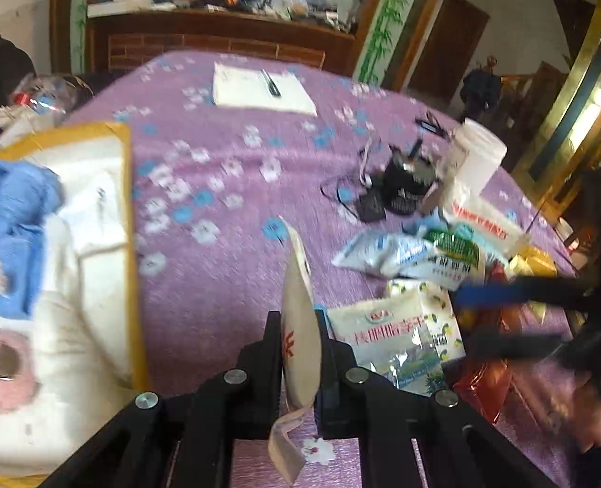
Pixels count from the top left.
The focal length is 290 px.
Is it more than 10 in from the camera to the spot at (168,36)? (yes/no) Yes
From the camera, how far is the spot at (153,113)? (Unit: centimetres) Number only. 34.2
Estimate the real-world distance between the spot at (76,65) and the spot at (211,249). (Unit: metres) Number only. 1.650
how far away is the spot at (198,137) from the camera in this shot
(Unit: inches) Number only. 12.8
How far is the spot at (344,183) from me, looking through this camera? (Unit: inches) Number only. 13.1
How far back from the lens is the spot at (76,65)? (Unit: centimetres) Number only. 96.9
